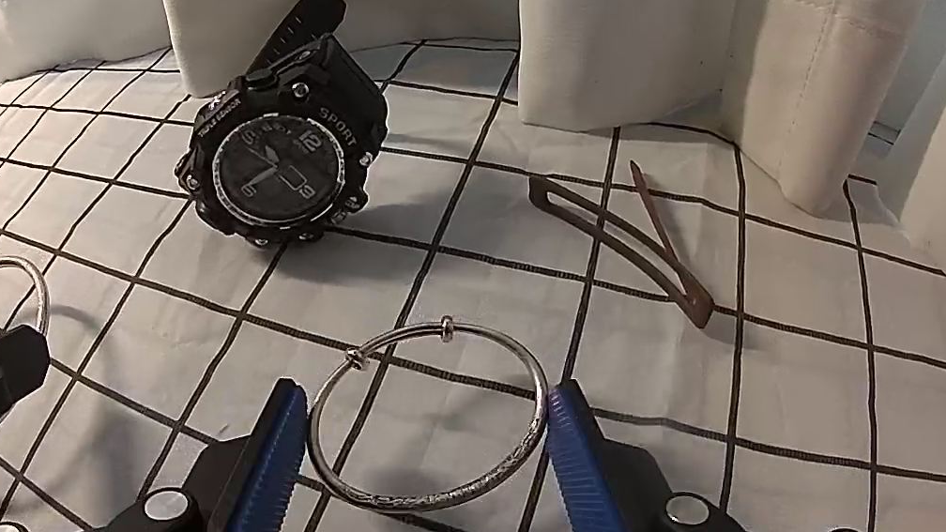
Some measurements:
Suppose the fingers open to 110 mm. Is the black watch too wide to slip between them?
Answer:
No.
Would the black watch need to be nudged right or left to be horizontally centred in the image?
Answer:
Right.
